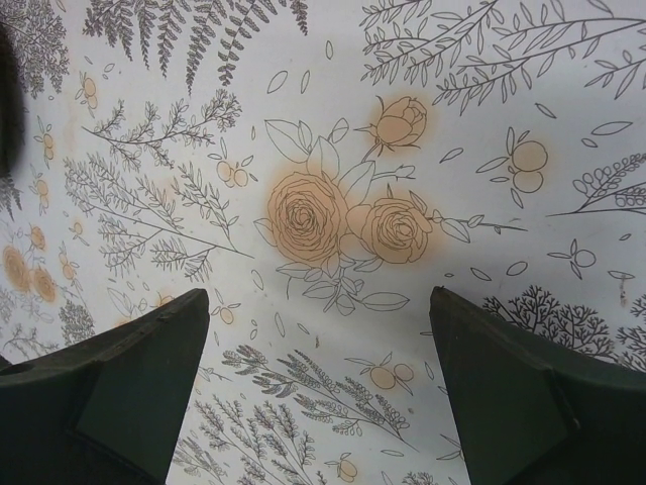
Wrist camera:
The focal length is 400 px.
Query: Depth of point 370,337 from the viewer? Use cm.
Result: Approximately 17.2 cm.
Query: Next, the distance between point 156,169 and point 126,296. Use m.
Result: Approximately 0.094 m.
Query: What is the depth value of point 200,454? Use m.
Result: Approximately 0.259 m.
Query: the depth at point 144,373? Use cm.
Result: Approximately 9.5 cm.
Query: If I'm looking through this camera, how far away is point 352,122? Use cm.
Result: Approximately 15.1 cm.
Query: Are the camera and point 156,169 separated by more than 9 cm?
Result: Yep.
